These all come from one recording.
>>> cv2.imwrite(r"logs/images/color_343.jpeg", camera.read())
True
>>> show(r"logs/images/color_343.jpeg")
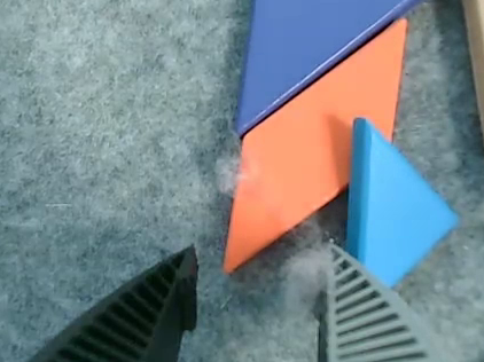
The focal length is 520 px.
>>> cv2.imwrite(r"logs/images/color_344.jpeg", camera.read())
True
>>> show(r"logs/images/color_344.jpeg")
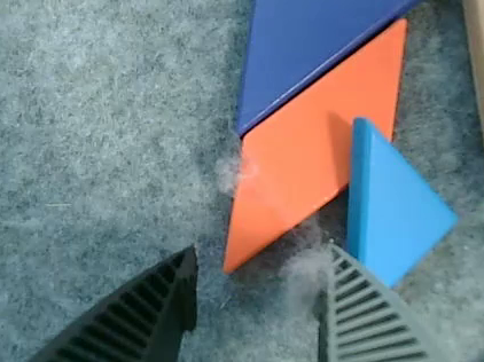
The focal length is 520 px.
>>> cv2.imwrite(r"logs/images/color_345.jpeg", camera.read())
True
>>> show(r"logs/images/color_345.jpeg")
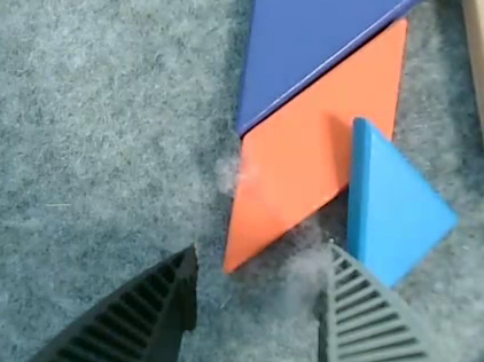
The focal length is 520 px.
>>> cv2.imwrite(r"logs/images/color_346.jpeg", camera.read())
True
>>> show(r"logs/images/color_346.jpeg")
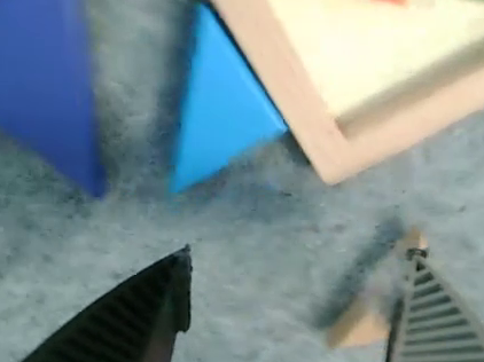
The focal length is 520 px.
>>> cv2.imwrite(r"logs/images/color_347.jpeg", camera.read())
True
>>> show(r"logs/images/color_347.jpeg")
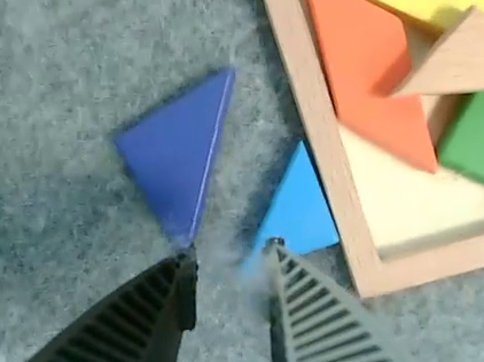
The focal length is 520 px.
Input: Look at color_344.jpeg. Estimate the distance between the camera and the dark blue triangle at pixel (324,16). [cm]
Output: It's about 12.9 cm away.
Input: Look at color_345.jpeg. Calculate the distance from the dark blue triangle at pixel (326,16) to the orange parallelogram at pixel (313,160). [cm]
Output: roughly 3.6 cm
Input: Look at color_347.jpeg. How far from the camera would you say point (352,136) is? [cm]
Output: I'd estimate 17.0 cm.
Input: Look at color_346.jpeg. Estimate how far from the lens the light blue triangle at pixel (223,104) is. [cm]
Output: Depth: 11.9 cm.
